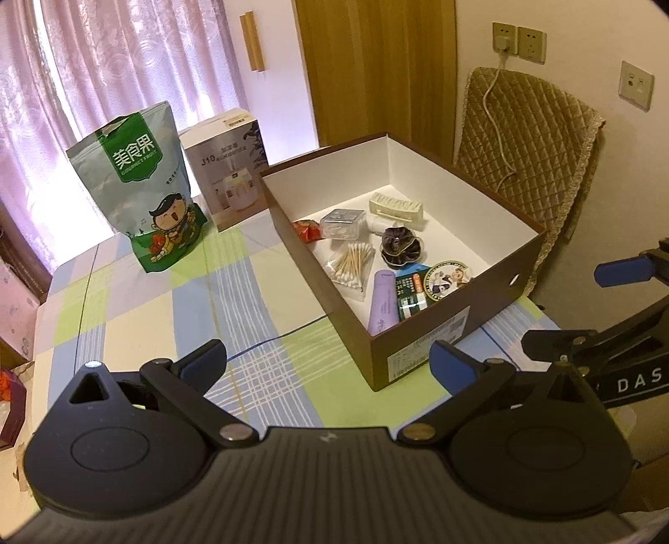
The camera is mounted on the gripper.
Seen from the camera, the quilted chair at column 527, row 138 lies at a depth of sixty centimetres.
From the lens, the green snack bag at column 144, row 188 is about forty-two centimetres away.
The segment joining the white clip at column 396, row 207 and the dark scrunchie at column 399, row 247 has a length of eight centimetres.
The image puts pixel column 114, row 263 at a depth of fifty-three centimetres.
